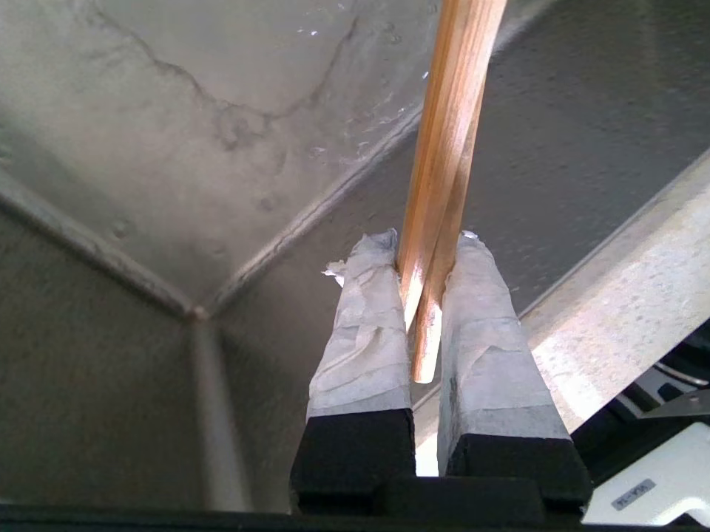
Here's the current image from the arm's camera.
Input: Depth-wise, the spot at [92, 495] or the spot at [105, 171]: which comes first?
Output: The spot at [92, 495].
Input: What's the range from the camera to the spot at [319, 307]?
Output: About 33.5 cm.
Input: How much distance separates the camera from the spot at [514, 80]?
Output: About 31.9 cm.
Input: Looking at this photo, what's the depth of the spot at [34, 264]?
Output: About 30.1 cm.
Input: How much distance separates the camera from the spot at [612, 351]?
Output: About 24.3 cm.
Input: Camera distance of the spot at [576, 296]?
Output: About 21.7 cm.
